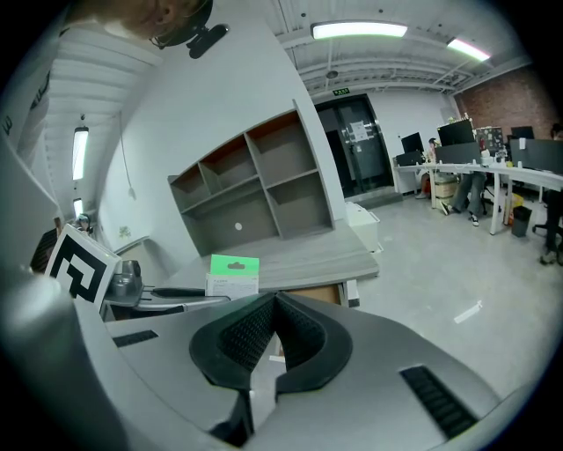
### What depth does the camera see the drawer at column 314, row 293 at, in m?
That's 0.427 metres.

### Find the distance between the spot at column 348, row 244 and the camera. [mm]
I'd say 426 millimetres.

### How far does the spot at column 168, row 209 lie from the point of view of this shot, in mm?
I'd say 927 millimetres.

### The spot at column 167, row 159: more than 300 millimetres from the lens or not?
yes

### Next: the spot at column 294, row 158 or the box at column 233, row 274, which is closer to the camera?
The box at column 233, row 274 is the nearer one.

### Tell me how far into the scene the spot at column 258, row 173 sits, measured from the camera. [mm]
Roughly 576 millimetres from the viewpoint.

